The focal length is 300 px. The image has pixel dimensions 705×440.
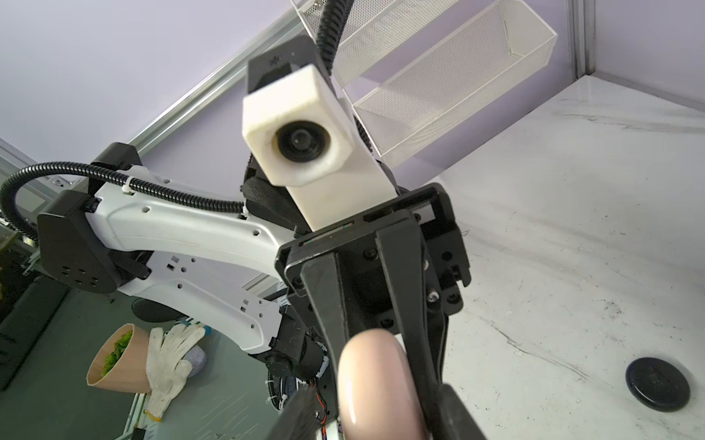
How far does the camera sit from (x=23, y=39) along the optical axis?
480 mm

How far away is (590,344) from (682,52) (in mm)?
480

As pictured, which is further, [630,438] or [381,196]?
[630,438]

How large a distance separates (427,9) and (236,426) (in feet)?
2.393

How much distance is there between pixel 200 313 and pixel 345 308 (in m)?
0.341

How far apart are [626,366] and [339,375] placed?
418mm

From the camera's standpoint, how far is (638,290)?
0.363 meters

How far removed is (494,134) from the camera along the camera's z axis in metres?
0.723

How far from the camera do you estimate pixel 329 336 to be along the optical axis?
0.120 m

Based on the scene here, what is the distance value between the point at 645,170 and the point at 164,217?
0.646 metres

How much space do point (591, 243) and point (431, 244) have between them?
1.354ft

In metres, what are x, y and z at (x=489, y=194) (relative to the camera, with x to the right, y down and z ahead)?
(0.270, -0.045, 0.585)

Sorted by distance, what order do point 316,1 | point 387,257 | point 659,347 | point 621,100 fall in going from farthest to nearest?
point 621,100
point 316,1
point 659,347
point 387,257

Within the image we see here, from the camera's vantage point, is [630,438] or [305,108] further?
[630,438]

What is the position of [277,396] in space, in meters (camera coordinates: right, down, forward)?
(-0.137, 0.304, 0.560)

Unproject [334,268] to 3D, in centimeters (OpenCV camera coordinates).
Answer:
(-0.8, 2.1, 13.9)

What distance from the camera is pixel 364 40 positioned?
43.2cm

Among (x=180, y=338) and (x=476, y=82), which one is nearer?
(x=476, y=82)

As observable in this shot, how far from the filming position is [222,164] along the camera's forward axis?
63.3 centimetres

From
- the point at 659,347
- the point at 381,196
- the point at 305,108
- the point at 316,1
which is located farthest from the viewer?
the point at 316,1

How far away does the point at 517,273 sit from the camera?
460 mm

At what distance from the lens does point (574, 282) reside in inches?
16.10

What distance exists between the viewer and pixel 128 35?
1.637ft
